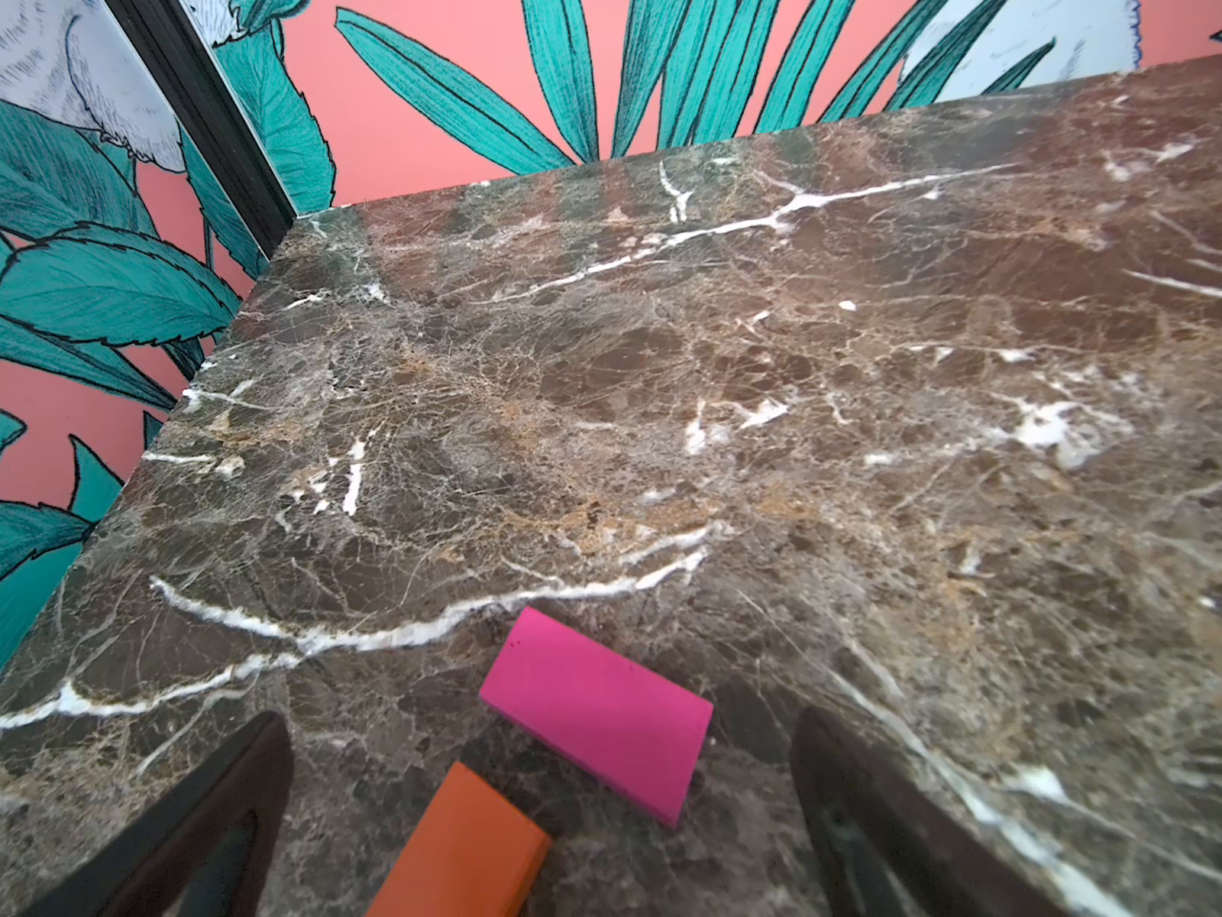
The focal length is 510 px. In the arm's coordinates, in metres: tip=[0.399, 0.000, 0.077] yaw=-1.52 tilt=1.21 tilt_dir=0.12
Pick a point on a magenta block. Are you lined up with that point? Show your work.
Magenta block: pixel (627, 724)
Spot straight below the gripper: (578, 802)
Offset right in the picture: about 0.016 m
Offset up in the picture: about 0.014 m
Picture right, in the arm's axes = (cos(yaw), sin(yaw)) = (cos(-1.52), sin(-1.52)) = (0.051, -0.999)
Picture up, in the arm's axes = (-sin(yaw), cos(yaw)) = (0.999, 0.051)
Move = offset right * picture right + offset up * picture up = 0.016 * (0.051, -0.999) + 0.014 * (0.999, 0.051) = (0.015, -0.015) m
Goal = tip + move = (0.399, 0.000) + (0.015, -0.015) = (0.414, -0.015) m
Length of the move = sqrt(0.015^2 + (-0.015)^2) = 0.021 m
Lined up (within 0.02 m)? 0.021 >= 0.02, so no
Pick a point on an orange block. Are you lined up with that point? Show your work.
Orange block: pixel (464, 870)
Spot straight below the gripper: (578, 802)
Offset right in the picture: about -0.027 m
Offset up in the picture: about -0.015 m
Picture right, in the arm's axes = (cos(yaw), sin(yaw)) = (cos(-1.52), sin(-1.52)) = (0.051, -0.999)
Picture up, in the arm's axes = (-sin(yaw), cos(yaw)) = (0.999, 0.051)
Move = offset right * picture right + offset up * picture up = -0.027 * (0.051, -0.999) + (-0.015) * (0.999, 0.051) = (-0.016, 0.026) m
Goal = tip + move = (0.399, 0.000) + (-0.016, 0.026) = (0.383, 0.026) m
Length of the move = sqrt((-0.016)^2 + 0.026^2) = 0.031 m
Lined up (within 0.02 m)? 0.031 >= 0.02, so no
